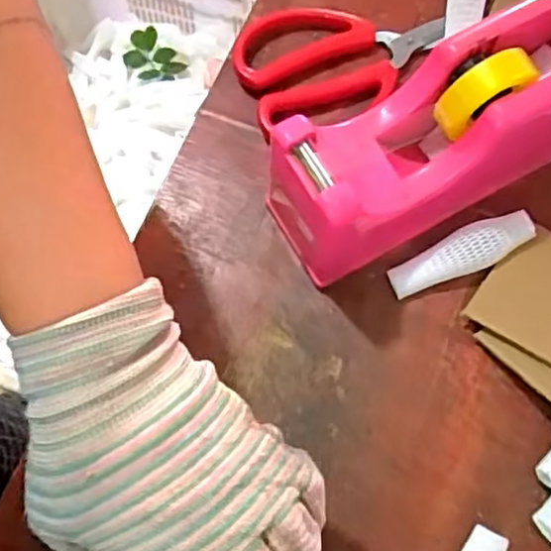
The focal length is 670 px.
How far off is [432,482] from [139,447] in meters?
0.194

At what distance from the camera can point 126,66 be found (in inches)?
43.77

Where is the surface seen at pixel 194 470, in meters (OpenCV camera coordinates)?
(-0.029, 0.071, 0.244)

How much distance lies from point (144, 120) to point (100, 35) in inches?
8.97

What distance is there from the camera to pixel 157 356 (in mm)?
254

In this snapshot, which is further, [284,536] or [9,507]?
[9,507]

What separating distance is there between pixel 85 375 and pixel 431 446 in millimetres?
212

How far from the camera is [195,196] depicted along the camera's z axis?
1.383 feet

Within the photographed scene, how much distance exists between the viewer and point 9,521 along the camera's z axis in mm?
368

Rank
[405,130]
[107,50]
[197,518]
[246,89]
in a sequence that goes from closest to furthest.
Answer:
[197,518] < [405,130] < [246,89] < [107,50]

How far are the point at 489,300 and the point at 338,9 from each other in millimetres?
222

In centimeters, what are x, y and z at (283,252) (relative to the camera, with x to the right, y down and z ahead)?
(0.5, -1.4, 40.8)

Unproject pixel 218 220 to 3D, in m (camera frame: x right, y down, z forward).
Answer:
(-0.035, -0.034, 0.418)

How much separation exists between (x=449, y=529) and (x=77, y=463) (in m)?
0.214

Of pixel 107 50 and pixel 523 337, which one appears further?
pixel 107 50

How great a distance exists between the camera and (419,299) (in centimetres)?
39.6

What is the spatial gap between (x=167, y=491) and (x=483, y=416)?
210 mm

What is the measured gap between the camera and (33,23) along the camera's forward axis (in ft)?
0.834

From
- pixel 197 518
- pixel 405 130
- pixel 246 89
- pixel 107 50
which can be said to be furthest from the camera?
pixel 107 50

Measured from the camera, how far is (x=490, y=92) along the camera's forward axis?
32.7cm

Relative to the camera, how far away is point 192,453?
0.808 ft

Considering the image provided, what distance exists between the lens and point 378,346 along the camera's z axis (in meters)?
0.391

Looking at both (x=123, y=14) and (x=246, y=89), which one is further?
(x=123, y=14)
